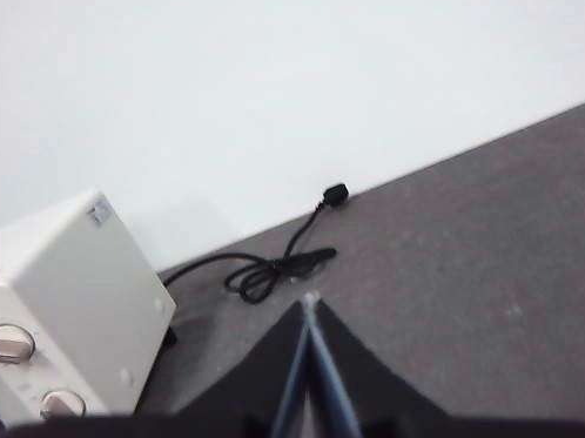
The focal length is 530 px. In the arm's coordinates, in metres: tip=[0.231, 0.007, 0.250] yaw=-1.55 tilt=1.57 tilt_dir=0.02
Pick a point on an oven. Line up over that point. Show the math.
Oven: pixel (31, 308)
Spot straight below the gripper: below the image
Error right in the image ~ -0.262 m
Error up in the image ~ 0.254 m
Image right, in the arm's axes = (cos(yaw), sin(yaw)) = (cos(-1.55), sin(-1.55)) = (0.021, -1.000)
Image up, in the arm's axes = (-sin(yaw), cos(yaw)) = (1.000, 0.021)
Move = error right * image right + error up * image up = -0.262 * (0.021, -1.000) + 0.254 * (1.000, 0.021) = (0.248, 0.267) m
Goal = tip + move = (0.231, 0.007) + (0.248, 0.267) = (0.479, 0.274) m
Distance to move = sqrt(0.248**2 + 0.267**2) = 0.364 m
Lined up already (within 0.02 m)? 0.364 >= 0.02, so no
